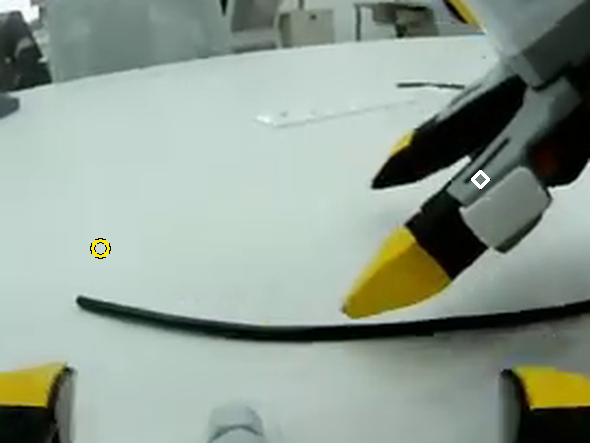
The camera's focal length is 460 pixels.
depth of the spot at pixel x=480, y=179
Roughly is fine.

164 millimeters.

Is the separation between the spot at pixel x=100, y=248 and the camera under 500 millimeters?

Yes.

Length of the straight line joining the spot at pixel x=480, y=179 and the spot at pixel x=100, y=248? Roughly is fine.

235 millimeters.

